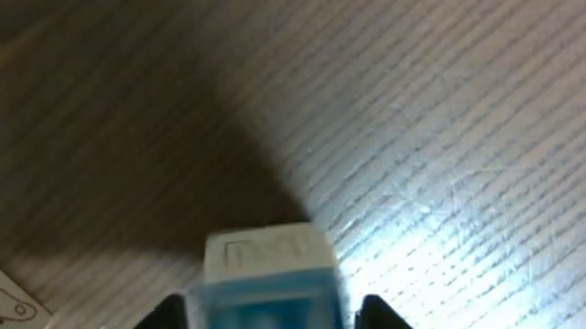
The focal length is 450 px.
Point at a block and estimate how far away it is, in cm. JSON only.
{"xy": [272, 306], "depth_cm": 8.8}
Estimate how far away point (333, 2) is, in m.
0.11
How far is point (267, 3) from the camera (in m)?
0.11
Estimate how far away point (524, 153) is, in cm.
12.2
